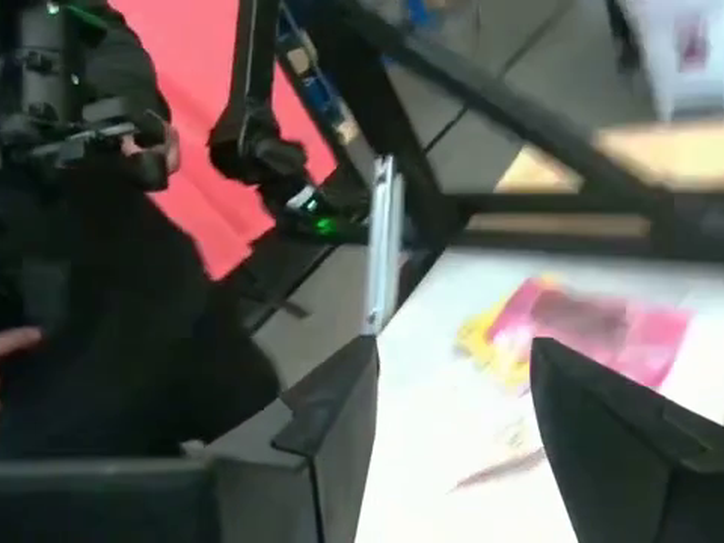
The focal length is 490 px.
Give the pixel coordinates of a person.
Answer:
(17,302)

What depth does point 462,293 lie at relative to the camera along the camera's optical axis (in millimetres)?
396

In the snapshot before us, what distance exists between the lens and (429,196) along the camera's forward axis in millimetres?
423

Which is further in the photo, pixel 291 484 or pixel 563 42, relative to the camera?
pixel 563 42

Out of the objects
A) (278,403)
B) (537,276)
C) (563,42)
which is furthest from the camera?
(563,42)

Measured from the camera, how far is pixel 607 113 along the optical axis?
203.2cm

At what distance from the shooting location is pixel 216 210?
6.489 ft

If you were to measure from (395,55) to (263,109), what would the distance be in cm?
28.1

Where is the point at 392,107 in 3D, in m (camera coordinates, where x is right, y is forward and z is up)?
(0.025, 0.380, 0.127)

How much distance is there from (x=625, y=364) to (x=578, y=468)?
0.742ft

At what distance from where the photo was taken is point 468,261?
42.3 cm

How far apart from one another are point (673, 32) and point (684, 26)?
37 millimetres

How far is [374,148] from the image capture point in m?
0.407

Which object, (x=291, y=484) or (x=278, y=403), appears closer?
(x=291, y=484)

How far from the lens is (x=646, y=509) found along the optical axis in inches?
2.39

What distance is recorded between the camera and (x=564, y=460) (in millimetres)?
85

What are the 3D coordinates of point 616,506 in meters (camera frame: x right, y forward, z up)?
(0.037, 0.068, -0.035)

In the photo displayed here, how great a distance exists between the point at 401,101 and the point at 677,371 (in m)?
0.280
